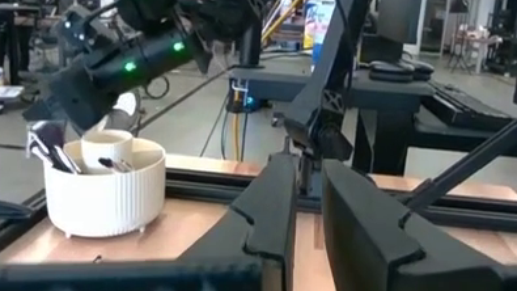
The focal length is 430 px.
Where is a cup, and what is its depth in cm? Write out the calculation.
Position in the image: (106, 143)
Endpoints: (81, 151), (132, 151)
Size in pixels = 132 - 81 = 51 px
Actual size: about 6.0 cm
Depth = focal length * actual size / size in pixels = 430 * 6.0 / 51 = 50.6 cm
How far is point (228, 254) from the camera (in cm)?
6.0
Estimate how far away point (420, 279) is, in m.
0.053
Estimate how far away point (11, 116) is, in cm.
369.4
